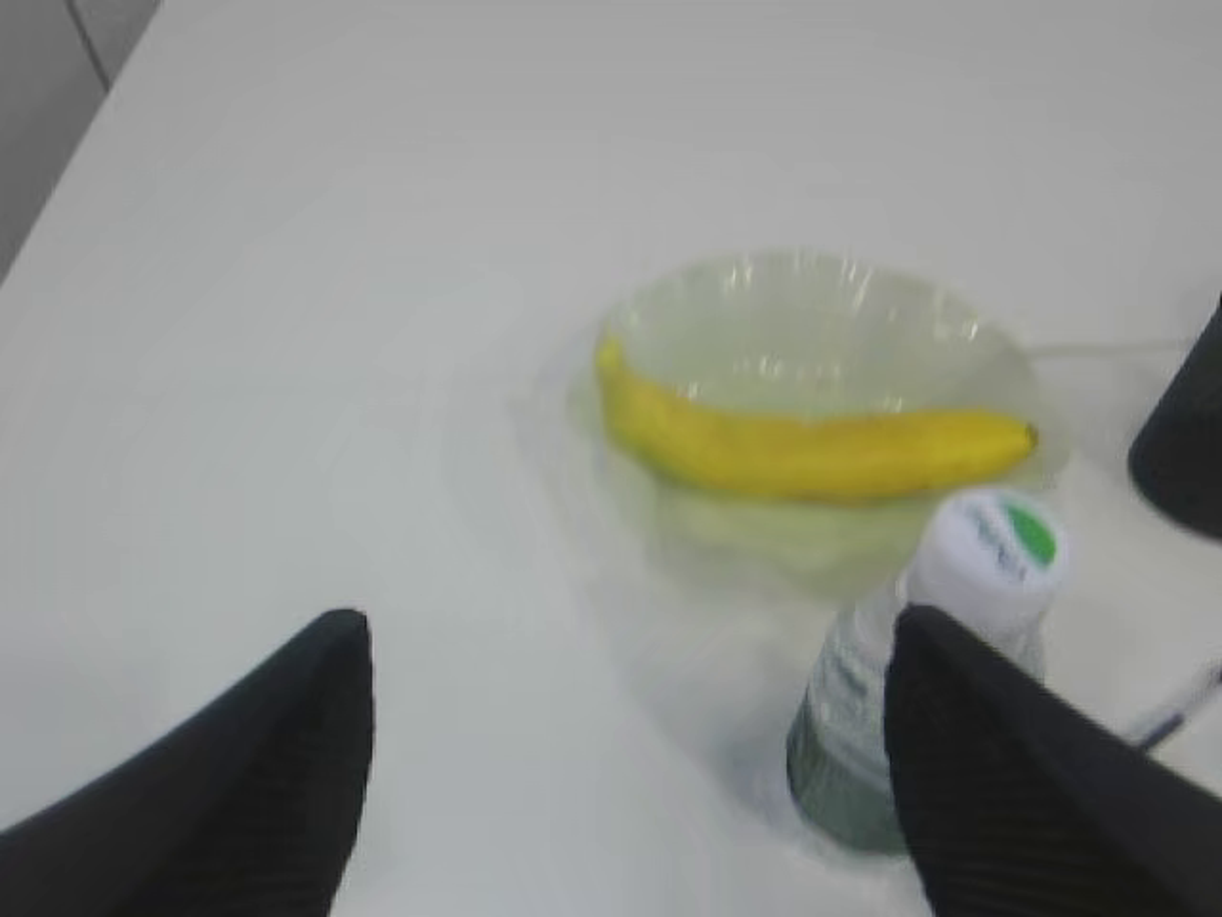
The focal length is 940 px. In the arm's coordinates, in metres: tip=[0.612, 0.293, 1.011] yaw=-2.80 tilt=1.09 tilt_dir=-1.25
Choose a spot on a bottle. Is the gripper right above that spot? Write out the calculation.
Bottle: pixel (854, 698)
Going straight down, the gripper lands: below the picture
Gap right in the picture ≈ 0.070 m
Gap up in the picture ≈ 0.062 m
Picture right, in the arm's axes = (cos(yaw), sin(yaw)) = (cos(-2.80), sin(-2.80)) = (-0.942, -0.335)
Picture up, in the arm's axes = (-sin(yaw), cos(yaw)) = (0.335, -0.942)
Move = gap right × picture right + gap up × picture up = 0.070 × (-0.942, -0.335) + 0.062 × (0.335, -0.942) = (-0.045, -0.082) m
Goal = tip + move = (0.612, 0.293) + (-0.045, -0.082) = (0.567, 0.211) m
Distance to move = √((-0.045)² + (-0.082)²) = 0.094 m
Lined up (within 0.02 m)? 0.094 ≥ 0.02, so no
